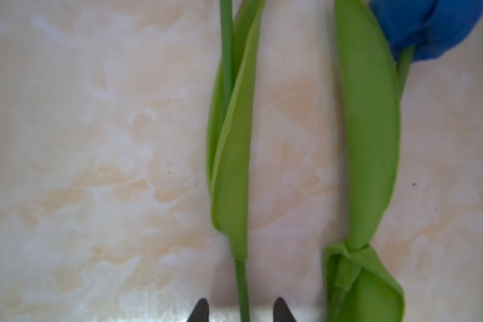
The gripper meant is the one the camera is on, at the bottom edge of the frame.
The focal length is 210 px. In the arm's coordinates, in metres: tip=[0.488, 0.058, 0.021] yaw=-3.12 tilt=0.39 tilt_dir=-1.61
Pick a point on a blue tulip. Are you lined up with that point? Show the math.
Blue tulip: pixel (432, 24)
Spot straight below the gripper: (237, 299)
Offset right in the picture ≈ 0.065 m
Offset up in the picture ≈ 0.104 m
Picture right, in the arm's axes = (cos(yaw), sin(yaw)) = (cos(-3.12), sin(-3.12)) = (-1.000, -0.022)
Picture up, in the arm's axes = (-sin(yaw), cos(yaw)) = (0.022, -1.000)
Move = offset right × picture right + offset up × picture up = 0.065 × (-1.000, -0.022) + 0.104 × (0.022, -1.000) = (-0.063, -0.105) m
New position = tip + move = (0.488, 0.058) + (-0.063, -0.105) = (0.425, -0.047) m
Distance to move = √((-0.063)² + (-0.105)²) = 0.122 m
Lined up (within 0.02 m)? 0.122 ≥ 0.02, so no
